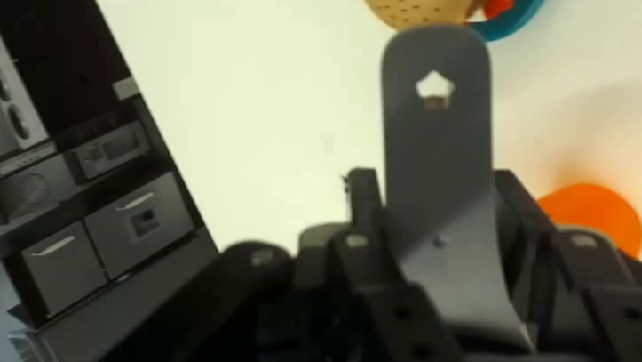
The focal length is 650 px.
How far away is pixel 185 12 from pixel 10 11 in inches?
77.82

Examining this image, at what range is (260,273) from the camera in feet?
0.381

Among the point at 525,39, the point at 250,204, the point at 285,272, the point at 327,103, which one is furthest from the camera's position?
the point at 250,204

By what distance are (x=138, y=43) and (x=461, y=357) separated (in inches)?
23.46

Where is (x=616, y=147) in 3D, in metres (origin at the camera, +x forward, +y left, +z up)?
(0.329, -0.148, 0.017)

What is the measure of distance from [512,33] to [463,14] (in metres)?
0.044

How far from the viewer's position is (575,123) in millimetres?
338

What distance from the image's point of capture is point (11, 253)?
2.095 m

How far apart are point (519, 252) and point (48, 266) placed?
7.400ft

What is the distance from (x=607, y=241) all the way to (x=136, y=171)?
2.449 m

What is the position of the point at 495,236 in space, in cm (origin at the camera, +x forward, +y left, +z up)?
(14.5, -3.8, -1.2)

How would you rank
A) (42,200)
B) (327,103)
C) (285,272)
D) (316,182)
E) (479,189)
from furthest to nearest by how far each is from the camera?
(42,200), (316,182), (327,103), (479,189), (285,272)

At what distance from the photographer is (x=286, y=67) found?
0.483m

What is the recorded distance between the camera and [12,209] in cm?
227.3

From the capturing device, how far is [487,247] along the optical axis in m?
0.145

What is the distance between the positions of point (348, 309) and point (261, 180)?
18.76 inches

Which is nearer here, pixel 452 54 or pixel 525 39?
pixel 452 54

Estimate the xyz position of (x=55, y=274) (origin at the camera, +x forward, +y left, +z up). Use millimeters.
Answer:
(2196, 889, -310)

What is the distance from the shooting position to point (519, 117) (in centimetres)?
36.1

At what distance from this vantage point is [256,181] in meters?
0.589

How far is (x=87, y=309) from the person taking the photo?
2.294 m

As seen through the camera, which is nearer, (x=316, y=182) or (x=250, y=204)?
(x=316, y=182)

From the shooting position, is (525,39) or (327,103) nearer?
(525,39)
